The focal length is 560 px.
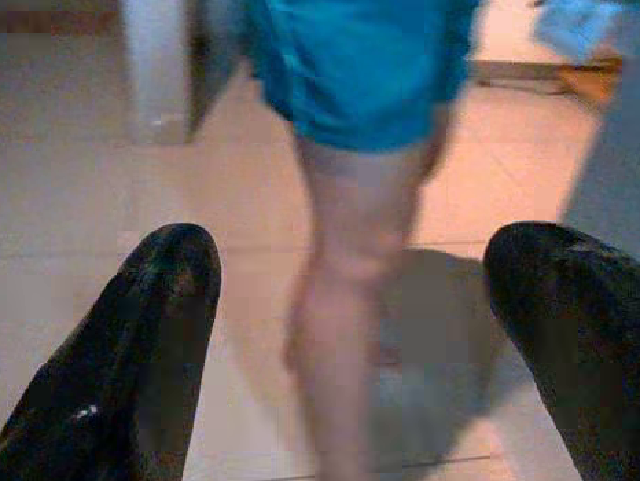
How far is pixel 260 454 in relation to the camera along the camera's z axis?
85.1 centimetres

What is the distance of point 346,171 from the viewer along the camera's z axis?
0.509m

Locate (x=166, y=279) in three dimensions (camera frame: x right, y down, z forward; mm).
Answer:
(-22, 6, 81)

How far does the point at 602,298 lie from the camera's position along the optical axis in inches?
2.90

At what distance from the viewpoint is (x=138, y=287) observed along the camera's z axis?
76mm

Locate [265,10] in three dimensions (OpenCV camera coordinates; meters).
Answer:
(-0.045, -0.190, 0.449)

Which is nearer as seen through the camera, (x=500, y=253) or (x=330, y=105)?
(x=500, y=253)

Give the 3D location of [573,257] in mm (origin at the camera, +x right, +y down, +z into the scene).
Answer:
(36, 2, 80)

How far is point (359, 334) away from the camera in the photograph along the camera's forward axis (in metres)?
0.595

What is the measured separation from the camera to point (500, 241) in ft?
0.355

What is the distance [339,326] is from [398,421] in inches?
15.58

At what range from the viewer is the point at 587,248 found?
82mm

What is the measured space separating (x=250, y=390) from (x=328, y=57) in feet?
2.055

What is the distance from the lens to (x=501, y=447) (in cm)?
90.3

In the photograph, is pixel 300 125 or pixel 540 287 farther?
pixel 300 125

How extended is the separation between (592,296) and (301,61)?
0.417 m

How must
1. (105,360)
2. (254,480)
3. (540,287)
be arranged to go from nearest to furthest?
(105,360)
(540,287)
(254,480)

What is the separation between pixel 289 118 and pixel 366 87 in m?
0.083

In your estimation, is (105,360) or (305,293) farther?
(305,293)

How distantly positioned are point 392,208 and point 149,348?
0.473 meters

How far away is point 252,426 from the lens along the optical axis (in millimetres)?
880

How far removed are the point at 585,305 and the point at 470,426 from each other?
0.914 m

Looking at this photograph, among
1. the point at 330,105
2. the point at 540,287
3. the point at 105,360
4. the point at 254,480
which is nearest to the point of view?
the point at 105,360
